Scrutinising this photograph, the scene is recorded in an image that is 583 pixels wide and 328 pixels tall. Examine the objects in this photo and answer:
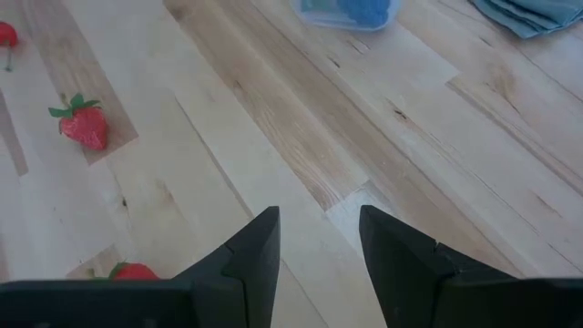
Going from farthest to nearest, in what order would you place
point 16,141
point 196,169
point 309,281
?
point 16,141, point 196,169, point 309,281

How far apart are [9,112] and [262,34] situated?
0.247 m

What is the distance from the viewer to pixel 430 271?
0.061 metres

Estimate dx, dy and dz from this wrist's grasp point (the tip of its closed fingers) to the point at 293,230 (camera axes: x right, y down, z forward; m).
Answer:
(-0.010, 0.028, 0.104)

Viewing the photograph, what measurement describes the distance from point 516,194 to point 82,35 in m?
0.427

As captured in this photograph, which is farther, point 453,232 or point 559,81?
point 559,81

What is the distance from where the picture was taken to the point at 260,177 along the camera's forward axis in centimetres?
23.2

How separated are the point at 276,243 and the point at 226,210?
0.457 ft

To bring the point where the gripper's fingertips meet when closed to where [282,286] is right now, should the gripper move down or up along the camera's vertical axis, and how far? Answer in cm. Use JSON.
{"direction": "down", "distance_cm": 6.2}

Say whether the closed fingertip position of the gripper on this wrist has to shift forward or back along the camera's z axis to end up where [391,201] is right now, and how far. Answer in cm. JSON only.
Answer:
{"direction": "forward", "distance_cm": 10.8}

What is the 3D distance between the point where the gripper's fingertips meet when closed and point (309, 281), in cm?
10.7

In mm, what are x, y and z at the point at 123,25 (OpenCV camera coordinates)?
(-180, -148, 311)

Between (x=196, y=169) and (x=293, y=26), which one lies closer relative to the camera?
(x=196, y=169)

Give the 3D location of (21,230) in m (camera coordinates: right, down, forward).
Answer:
(-0.208, 0.049, 0.224)

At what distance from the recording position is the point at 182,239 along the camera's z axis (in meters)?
0.215

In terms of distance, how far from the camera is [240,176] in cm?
23.2

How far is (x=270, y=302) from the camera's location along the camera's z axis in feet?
0.273

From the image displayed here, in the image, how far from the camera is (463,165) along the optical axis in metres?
0.226

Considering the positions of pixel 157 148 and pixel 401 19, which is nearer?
pixel 157 148

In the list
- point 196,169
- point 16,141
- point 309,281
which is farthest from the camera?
point 16,141

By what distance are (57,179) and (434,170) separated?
30.1 centimetres

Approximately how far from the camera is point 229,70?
0.910 ft

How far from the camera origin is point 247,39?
29.2 centimetres

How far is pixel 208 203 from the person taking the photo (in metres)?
0.225

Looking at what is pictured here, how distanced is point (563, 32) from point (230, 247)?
14.30 inches

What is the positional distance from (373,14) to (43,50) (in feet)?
1.088

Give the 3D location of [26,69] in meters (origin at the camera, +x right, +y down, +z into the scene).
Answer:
(-0.265, -0.096, 0.292)
